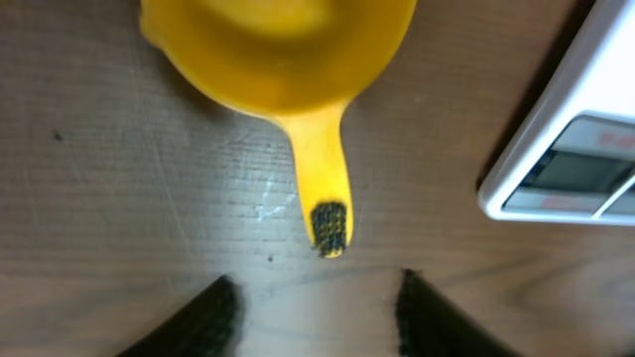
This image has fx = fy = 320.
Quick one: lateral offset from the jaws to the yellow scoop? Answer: 1.2 centimetres left.
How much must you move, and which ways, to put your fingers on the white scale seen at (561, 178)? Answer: 11.7 centimetres right, 0.5 centimetres up, 6.7 centimetres forward.
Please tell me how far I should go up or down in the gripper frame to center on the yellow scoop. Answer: 6.2 centimetres up.
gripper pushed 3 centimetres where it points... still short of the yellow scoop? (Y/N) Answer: Y.
